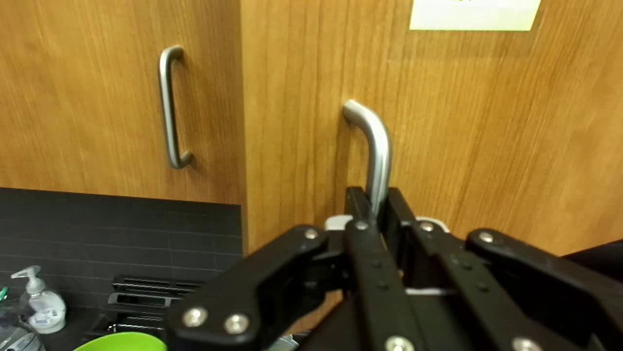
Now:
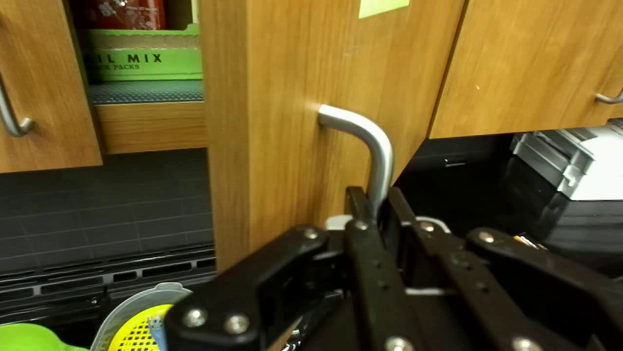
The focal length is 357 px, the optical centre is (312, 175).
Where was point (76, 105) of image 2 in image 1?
[230, 143]
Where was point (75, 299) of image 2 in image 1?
hidden
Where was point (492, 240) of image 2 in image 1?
on the gripper
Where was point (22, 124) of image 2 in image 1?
[182, 155]
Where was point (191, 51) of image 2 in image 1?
hidden
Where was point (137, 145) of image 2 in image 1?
hidden
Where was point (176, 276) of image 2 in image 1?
hidden
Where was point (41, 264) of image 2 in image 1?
[176, 278]
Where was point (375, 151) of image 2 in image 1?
moved
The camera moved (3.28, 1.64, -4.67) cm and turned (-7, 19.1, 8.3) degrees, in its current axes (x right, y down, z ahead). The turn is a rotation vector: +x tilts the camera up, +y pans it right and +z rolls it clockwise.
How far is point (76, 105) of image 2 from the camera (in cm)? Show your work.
In image 1: (230, 143)
Lens distortion: small
Without the rotation = (230, 143) rotated by (7, -19.1, -8.3) degrees = (78, 114)
Parallax in y = 114 − 105 = 9 px, too small to triangulate
Depth ≈ 32.2 cm
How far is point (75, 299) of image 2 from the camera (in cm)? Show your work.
In image 1: hidden, so can't triangulate
Depth ≈ 70.8 cm
